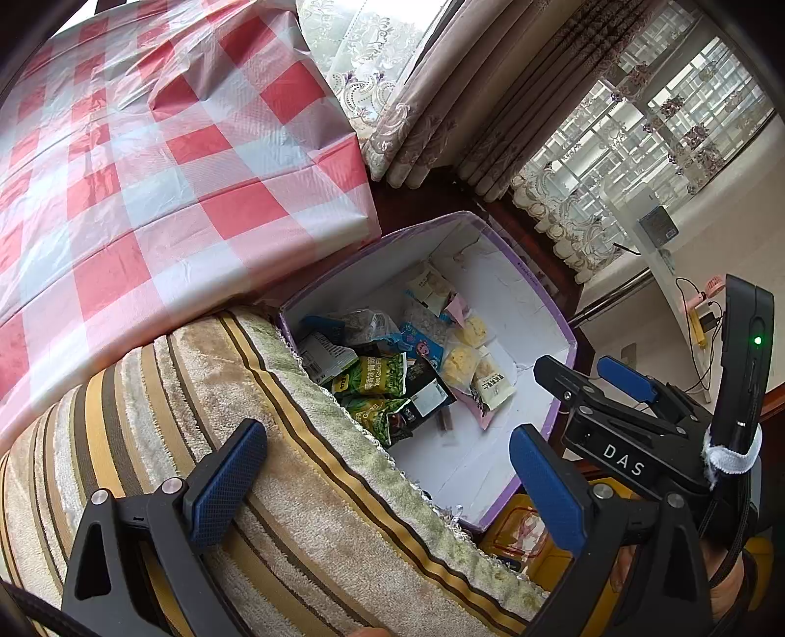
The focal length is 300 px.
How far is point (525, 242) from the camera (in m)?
1.64
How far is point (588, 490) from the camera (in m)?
0.06
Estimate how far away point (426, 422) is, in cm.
34.4
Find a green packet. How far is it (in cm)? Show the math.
Pixel: (372, 377)
Edges: (337, 375), (405, 375)
Size in the image = 405 - 337 = 68 px
True size: about 6.4 cm
Depth = focal length * true size / size in the image = 300 * 6.4 / 68 = 28.2 cm
